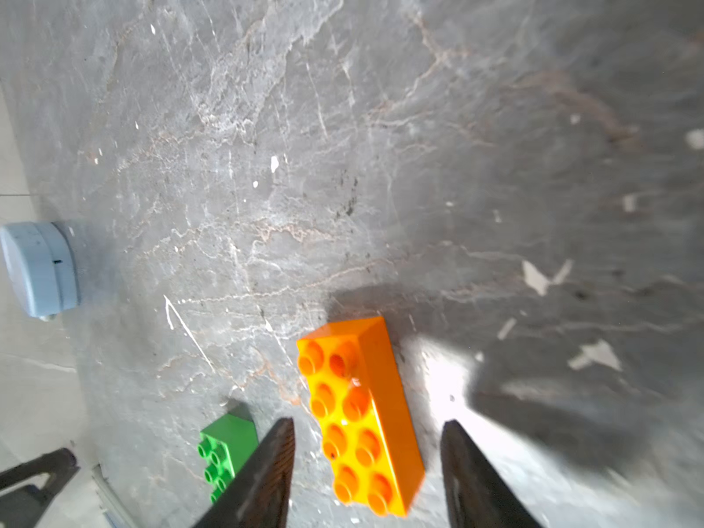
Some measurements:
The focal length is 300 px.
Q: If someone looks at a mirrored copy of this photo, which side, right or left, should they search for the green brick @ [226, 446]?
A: Right
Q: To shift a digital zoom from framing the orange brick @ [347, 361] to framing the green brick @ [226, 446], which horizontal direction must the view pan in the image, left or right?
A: Left
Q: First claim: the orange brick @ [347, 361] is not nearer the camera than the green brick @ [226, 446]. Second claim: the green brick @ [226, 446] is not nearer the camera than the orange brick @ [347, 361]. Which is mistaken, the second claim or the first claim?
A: The first claim
